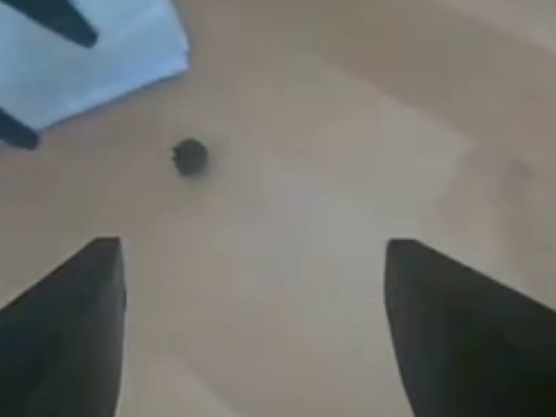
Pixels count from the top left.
Depth to pixel (38, 118), please. Use m. Round it. Answer in a sentence. Along the camera's viewing axis, pixel (38, 118) is 0.33 metres out.
Need the farther of pixel (69, 14) and pixel (441, 258) from the camera. Answer in a sentence. For pixel (69, 14) versus pixel (441, 258), the deeper object is pixel (69, 14).
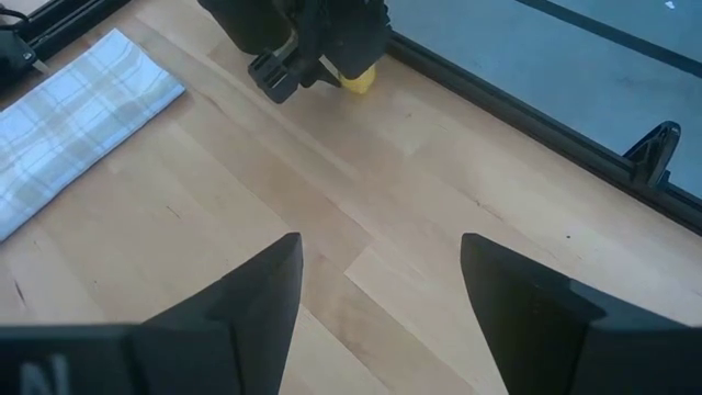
Depth to pixel (205, 20), please. Use m. Round it. Answer in a sentence. Along the camera's viewing axis, pixel (205, 20) is 0.52 metres out.
Need the farther of pixel (33, 200) and pixel (491, 367) from the camera. Answer in a sentence. For pixel (33, 200) versus pixel (491, 367), the deeper object is pixel (33, 200).
